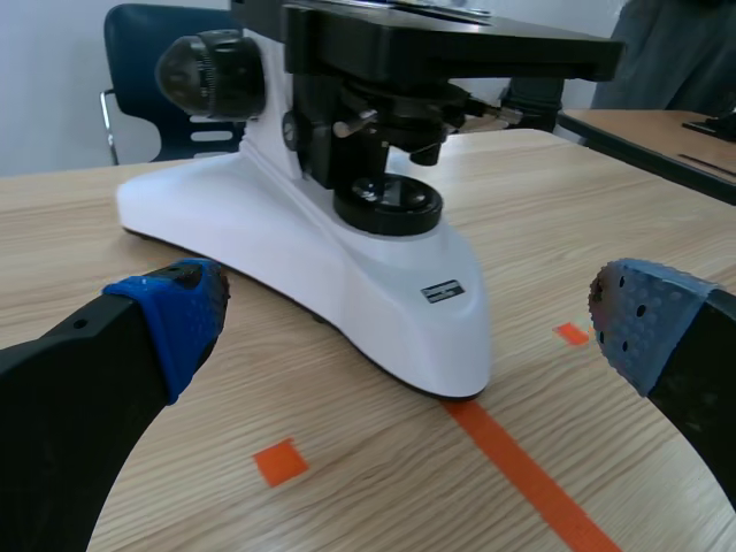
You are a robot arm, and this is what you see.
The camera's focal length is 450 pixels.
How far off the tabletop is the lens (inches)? The lens's height over the tabletop is 7.6 inches.
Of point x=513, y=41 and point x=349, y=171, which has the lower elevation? The one that's lower is point x=349, y=171.
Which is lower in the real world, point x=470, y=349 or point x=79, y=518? The one that's lower is point x=470, y=349.
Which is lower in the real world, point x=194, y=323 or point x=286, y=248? Of point x=194, y=323 and point x=286, y=248, point x=286, y=248 is lower.
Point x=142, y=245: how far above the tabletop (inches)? Measured up from the tabletop, point x=142, y=245 is at 0.0 inches.
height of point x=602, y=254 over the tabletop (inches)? Relative to the tabletop, the height of point x=602, y=254 is 0.0 inches.
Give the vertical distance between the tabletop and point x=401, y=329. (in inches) Point x=401, y=329 is 1.7 inches above the tabletop.
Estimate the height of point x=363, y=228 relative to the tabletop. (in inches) Point x=363, y=228 is 2.9 inches above the tabletop.
